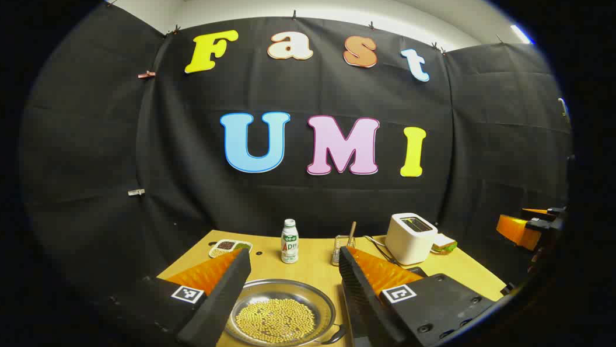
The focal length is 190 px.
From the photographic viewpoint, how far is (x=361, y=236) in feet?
2.90

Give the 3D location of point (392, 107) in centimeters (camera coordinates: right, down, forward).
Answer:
(46.7, -40.0, 88.6)

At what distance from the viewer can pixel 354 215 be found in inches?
34.59

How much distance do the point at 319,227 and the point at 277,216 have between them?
0.21m

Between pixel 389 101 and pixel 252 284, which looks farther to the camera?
pixel 389 101

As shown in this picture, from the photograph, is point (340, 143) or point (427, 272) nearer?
point (427, 272)

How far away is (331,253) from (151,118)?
116.9 centimetres

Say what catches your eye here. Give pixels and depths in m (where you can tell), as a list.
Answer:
- shallow steel pot (277, 315)
- divided snack dish (230, 247)
- sandwich (444, 244)
- small white bottle (289, 240): 0.613 m
- stick (353, 230): 0.683 m

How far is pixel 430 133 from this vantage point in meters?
0.91

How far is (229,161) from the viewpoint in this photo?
811mm

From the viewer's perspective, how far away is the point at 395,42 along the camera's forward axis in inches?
34.87

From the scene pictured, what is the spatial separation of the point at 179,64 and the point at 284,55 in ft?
2.03

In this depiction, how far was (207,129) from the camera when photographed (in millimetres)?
789

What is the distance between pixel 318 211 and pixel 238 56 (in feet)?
3.36

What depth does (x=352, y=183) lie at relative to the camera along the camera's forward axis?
2.879 feet

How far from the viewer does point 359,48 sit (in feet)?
2.82

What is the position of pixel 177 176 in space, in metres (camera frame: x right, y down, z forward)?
(-0.645, 0.028, 0.765)

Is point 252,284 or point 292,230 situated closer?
point 252,284
